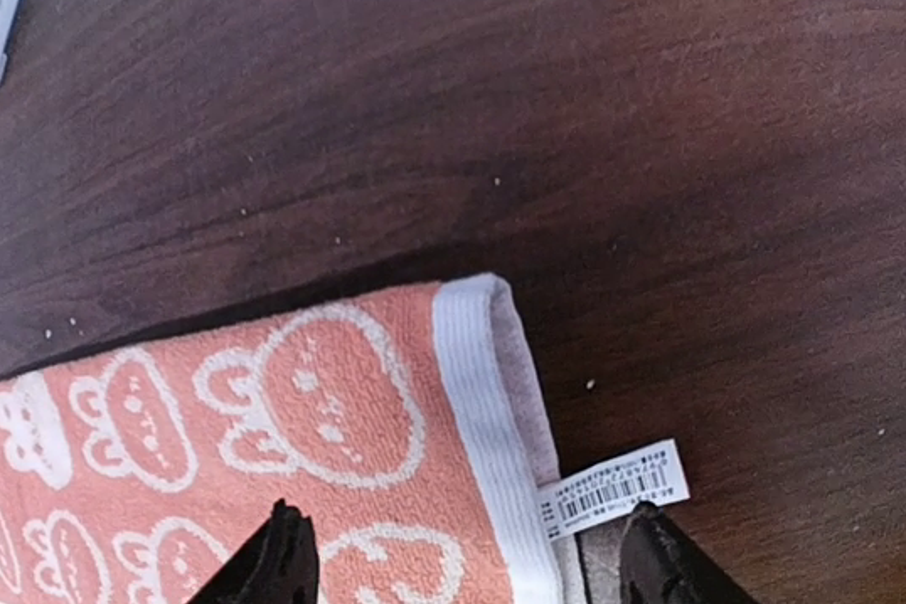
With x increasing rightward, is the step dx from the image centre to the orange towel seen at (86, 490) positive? no
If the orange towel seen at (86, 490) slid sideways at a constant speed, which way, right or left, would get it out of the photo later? right
